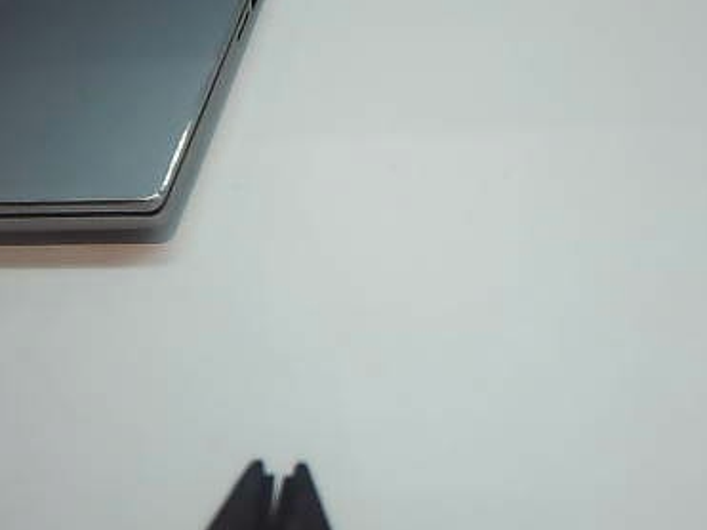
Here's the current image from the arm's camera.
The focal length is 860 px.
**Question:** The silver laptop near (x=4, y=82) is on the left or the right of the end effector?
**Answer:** Left for the silver laptop near (x=4, y=82).

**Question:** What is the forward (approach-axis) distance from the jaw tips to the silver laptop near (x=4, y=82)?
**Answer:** 25.8 centimeters.

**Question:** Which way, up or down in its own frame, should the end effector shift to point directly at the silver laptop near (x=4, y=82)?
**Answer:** It's down.

